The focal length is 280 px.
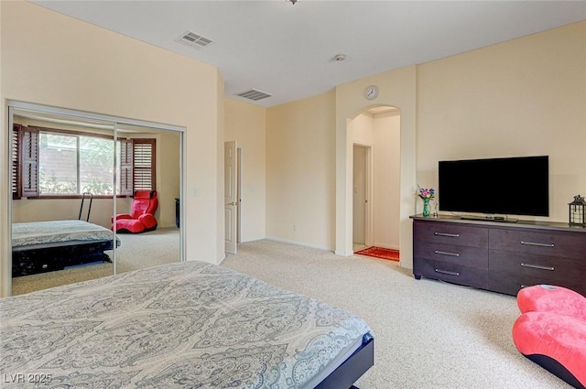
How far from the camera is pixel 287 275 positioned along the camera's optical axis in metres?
4.13

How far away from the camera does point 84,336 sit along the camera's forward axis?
1.24 meters

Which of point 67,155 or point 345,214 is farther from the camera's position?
point 345,214

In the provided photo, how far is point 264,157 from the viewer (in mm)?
6934

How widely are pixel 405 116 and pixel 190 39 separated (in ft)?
10.8

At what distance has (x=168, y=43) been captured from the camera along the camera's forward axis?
12.4 ft

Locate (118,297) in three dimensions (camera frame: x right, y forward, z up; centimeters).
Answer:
(-102, 166, -60)

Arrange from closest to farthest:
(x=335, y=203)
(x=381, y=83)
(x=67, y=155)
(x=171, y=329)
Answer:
1. (x=171, y=329)
2. (x=67, y=155)
3. (x=381, y=83)
4. (x=335, y=203)

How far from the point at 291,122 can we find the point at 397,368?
5.29 metres

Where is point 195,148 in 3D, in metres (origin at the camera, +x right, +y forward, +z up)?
(-1.48, 4.33, 0.70)

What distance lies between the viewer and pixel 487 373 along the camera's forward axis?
1957 mm

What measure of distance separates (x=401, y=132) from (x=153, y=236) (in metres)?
4.09

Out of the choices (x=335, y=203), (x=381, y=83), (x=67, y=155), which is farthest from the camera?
(x=335, y=203)

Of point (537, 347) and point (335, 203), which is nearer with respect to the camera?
point (537, 347)

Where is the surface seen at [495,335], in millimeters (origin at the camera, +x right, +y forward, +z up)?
(1754, 2459, -1219)

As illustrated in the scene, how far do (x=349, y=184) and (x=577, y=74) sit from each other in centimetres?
321

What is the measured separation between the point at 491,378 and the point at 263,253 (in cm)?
406

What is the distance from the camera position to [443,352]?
7.23ft

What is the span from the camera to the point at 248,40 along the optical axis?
12.0ft

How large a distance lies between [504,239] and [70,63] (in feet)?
17.4

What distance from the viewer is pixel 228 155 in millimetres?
5691

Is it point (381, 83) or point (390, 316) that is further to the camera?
point (381, 83)

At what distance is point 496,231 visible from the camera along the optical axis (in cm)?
331
